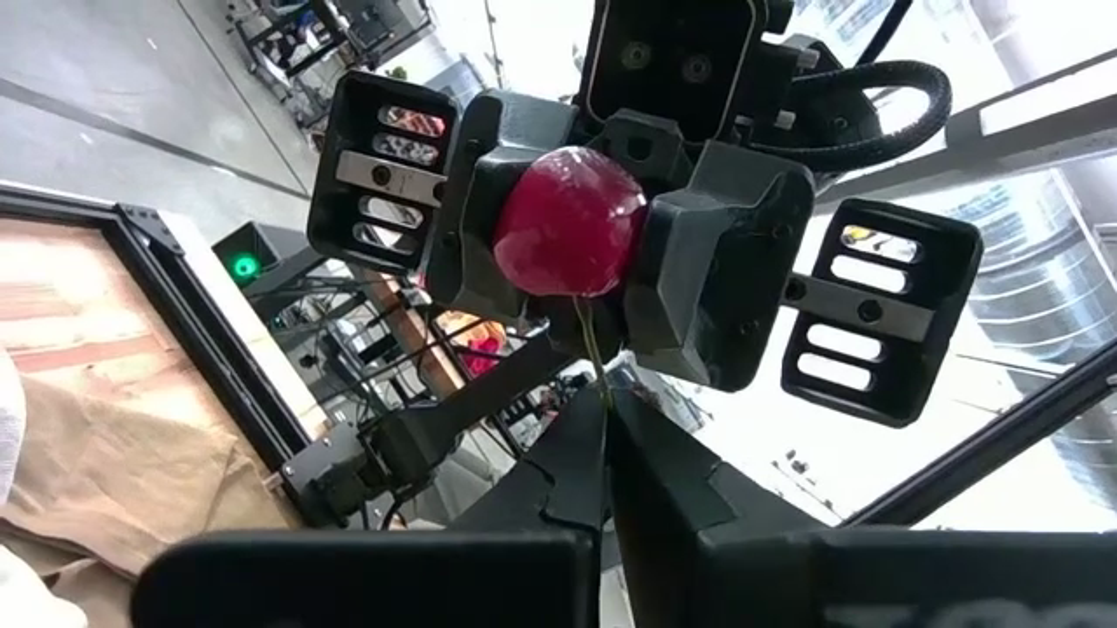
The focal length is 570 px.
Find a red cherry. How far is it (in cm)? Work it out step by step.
Location: (576, 206)
Edges: (544, 295), (595, 152)
Size in pixels = √((595 - 544)² + (295 - 152)²) = 152 px
True size ≈ 2.4 cm
Depth = focal length · true size / size in pixels = 570 · 2.4 / 152 = 9.0 cm
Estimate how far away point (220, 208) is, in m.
3.222
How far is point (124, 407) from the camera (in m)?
0.464
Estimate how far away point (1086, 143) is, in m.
1.098
